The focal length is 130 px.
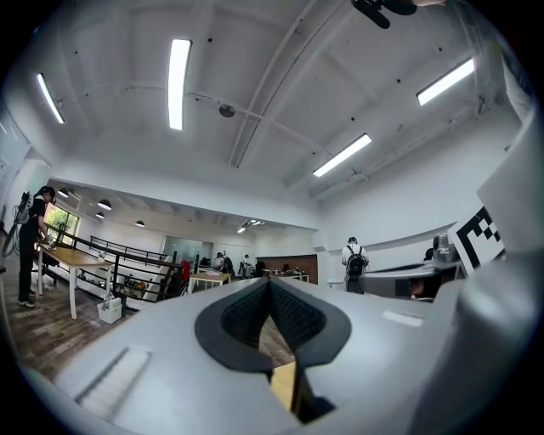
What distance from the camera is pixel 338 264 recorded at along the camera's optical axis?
3308 mm

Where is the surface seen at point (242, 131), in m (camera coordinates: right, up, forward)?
(-0.547, 1.740, 2.322)

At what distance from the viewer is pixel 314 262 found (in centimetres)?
428.9

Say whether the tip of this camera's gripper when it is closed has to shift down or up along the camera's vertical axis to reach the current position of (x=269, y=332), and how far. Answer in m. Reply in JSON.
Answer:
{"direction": "down", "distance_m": 1.879}

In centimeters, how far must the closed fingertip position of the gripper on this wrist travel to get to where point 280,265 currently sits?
629.5

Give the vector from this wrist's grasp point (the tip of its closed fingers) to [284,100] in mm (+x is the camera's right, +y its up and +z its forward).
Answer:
(227, 1876, 1502)

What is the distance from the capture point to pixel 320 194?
3892mm

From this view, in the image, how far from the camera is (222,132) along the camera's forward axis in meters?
2.38

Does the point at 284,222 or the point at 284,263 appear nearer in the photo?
the point at 284,222

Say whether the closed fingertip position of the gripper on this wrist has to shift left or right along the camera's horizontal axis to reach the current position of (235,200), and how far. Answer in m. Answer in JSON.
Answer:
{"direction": "left", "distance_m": 0.792}

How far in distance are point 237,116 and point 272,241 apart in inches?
223.74

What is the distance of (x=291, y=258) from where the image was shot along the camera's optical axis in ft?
17.56

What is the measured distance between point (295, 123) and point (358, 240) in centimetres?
310.5

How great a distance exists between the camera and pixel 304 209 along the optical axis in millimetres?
3903

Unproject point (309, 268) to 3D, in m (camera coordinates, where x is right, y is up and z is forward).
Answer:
(1.479, -1.914, 4.392)

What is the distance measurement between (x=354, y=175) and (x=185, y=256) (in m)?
6.92

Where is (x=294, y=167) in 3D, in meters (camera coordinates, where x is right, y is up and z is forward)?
(0.672, 1.296, 3.283)

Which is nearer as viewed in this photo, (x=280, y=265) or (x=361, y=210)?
(x=361, y=210)

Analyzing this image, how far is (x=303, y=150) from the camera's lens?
2.72 metres

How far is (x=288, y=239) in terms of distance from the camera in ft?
18.80

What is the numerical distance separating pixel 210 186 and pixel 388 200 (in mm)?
4146

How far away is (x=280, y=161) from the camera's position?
308.6cm

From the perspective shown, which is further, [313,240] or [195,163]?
[313,240]

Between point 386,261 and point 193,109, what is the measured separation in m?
5.21

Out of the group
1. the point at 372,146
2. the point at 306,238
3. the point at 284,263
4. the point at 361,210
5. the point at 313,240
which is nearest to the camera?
the point at 372,146

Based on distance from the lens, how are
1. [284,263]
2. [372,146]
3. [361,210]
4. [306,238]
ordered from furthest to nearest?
[284,263] > [306,238] > [361,210] > [372,146]

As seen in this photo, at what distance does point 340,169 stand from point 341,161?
109.2 centimetres
